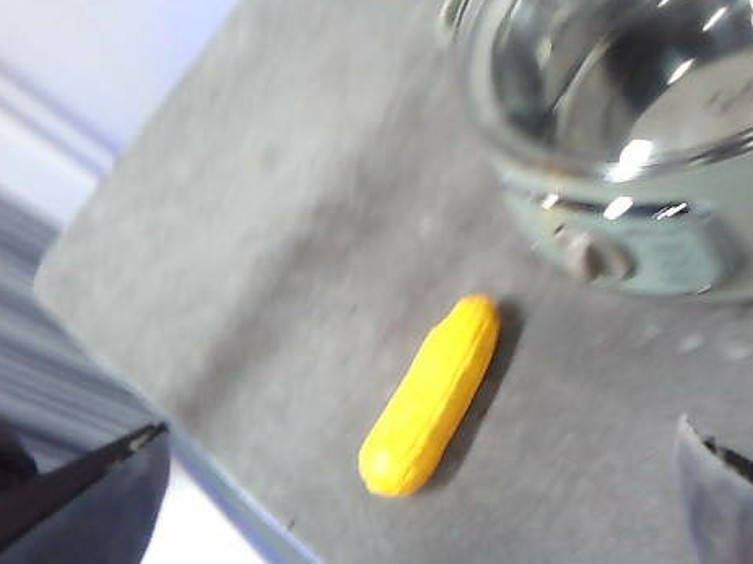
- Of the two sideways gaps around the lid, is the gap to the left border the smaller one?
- no
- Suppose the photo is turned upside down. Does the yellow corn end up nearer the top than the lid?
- yes
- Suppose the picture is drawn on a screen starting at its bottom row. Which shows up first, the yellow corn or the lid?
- the yellow corn
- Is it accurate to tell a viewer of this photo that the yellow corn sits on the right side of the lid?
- no
